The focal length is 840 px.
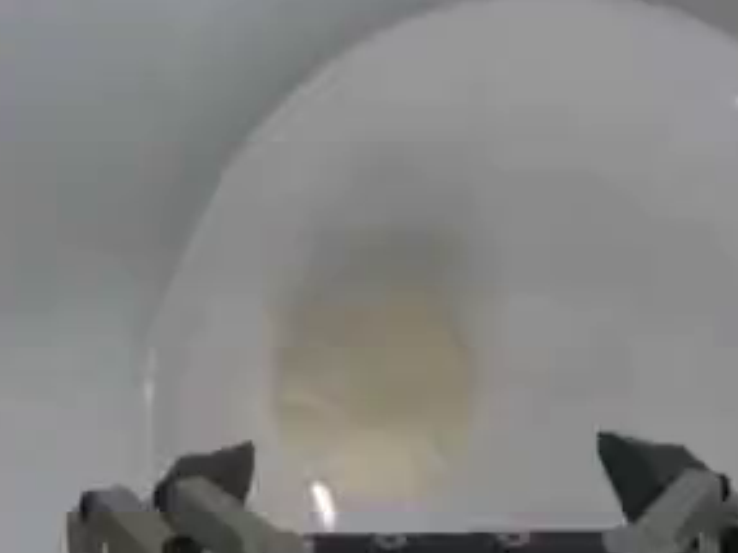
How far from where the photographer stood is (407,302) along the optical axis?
32.4 centimetres

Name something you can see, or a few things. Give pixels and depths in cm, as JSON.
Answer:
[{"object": "bun", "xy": [374, 369], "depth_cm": 32.5}]

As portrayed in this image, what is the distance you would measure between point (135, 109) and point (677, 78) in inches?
8.01

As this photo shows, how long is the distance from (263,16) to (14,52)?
9.1cm

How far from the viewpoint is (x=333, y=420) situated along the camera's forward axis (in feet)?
1.07

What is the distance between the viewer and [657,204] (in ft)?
1.08

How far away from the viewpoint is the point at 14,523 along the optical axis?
0.32 metres

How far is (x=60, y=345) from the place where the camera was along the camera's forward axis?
1.035 ft

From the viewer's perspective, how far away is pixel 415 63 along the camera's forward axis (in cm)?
29.8

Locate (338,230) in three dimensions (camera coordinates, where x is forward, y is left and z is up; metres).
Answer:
(0.314, 0.011, 0.017)

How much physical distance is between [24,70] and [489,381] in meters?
0.21

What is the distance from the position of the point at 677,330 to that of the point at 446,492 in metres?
0.12

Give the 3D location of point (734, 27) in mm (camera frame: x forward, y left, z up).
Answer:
(336, -150, 102)

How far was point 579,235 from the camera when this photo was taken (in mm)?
329

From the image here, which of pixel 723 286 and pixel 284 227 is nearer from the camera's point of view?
pixel 284 227

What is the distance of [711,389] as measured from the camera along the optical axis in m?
0.34

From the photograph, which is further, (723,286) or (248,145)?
(723,286)
